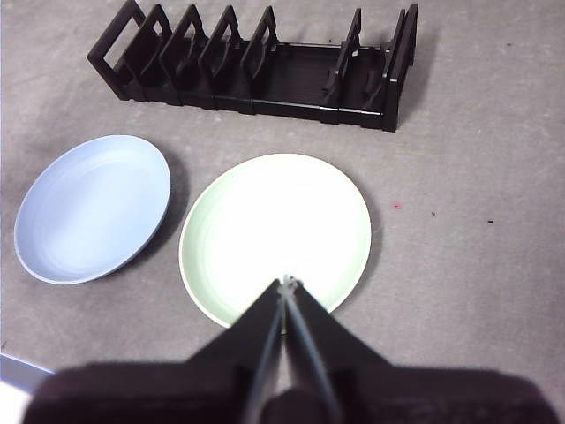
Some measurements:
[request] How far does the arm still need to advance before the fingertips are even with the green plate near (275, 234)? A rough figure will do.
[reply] 11 in in the pointing direction.
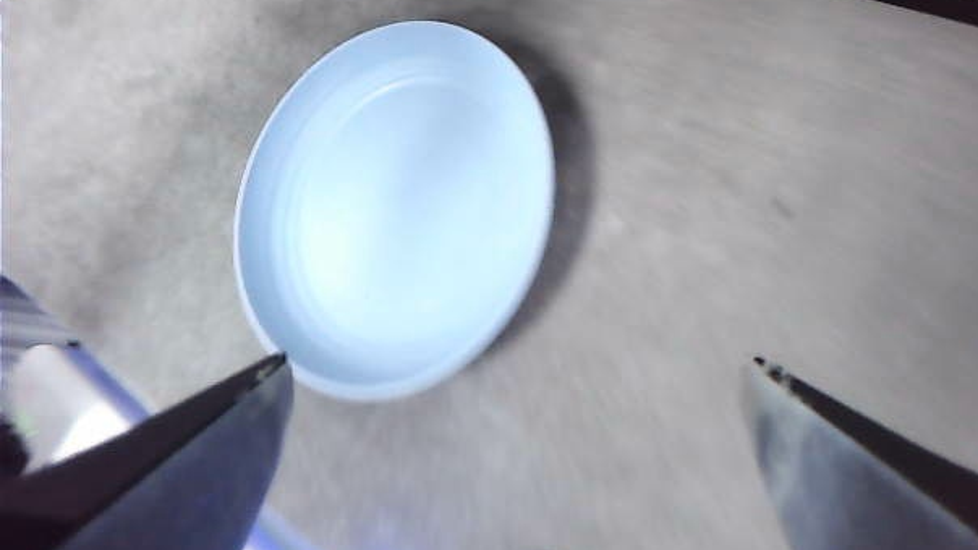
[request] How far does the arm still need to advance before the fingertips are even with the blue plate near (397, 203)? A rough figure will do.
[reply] 10 in in the pointing direction.
